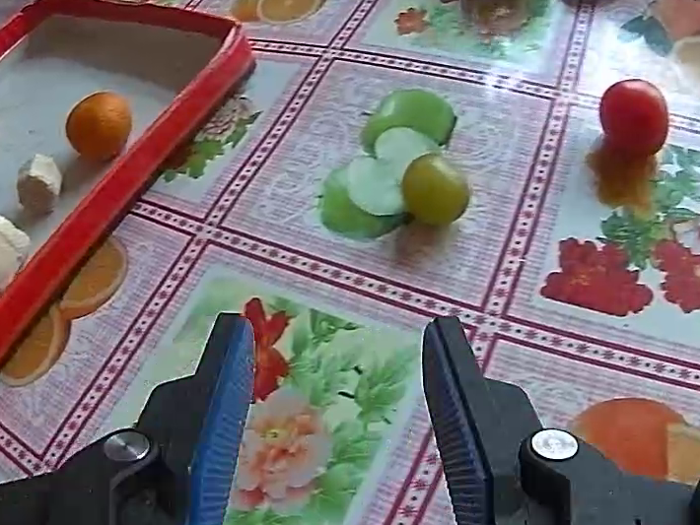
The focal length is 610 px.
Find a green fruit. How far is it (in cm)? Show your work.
Position in the image: (435, 189)
Edges: (405, 170), (459, 217)
Apparent span = √((459 − 405)² + (217 − 170)²) = 72 px
Physical span ≈ 2.7 cm
Depth = focal length × physical span ÷ apparent span = 610 × 2.7 ÷ 72 = 22.9 cm
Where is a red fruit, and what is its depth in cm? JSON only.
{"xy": [634, 114], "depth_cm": 22.5}
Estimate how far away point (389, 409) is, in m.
0.189
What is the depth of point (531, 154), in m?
0.251
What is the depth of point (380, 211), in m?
0.247
